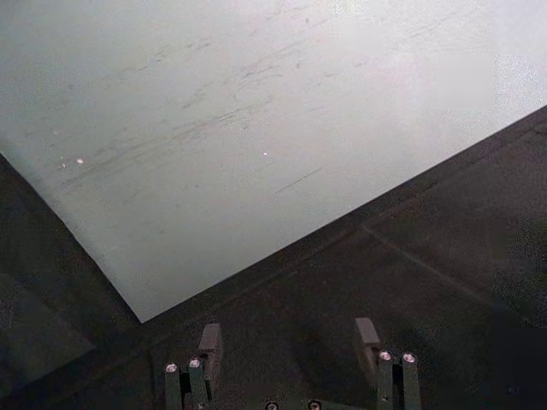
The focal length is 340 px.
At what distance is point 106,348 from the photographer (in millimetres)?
387

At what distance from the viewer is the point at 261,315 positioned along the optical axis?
339mm

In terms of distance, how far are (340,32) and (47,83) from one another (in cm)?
54.4

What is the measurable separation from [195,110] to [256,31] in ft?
0.617

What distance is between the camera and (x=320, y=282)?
0.352 metres

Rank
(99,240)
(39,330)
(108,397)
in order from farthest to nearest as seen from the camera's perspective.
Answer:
(99,240)
(39,330)
(108,397)

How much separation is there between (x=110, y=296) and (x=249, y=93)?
47.1cm

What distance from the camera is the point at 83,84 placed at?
55.9cm

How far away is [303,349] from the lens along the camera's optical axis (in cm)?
28.8

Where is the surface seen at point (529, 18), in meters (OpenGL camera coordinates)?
(0.627, 0.448, -0.824)

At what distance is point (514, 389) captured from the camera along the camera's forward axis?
0.746 ft

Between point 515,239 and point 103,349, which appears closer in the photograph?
point 515,239

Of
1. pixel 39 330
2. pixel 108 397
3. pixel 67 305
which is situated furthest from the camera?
pixel 67 305

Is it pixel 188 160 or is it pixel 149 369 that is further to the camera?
pixel 188 160

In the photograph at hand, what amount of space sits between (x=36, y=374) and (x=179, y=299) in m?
0.275

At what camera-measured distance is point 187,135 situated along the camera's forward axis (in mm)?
639

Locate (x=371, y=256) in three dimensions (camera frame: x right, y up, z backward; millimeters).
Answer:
(103, -61, -359)

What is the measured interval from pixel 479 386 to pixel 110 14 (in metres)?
0.673

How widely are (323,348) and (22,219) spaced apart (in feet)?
1.702

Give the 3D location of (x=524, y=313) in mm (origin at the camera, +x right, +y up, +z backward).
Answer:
(200, -91, -267)

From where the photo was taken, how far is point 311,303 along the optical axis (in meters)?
0.332

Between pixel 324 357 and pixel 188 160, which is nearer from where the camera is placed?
pixel 324 357

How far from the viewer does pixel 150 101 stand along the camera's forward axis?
1.974ft
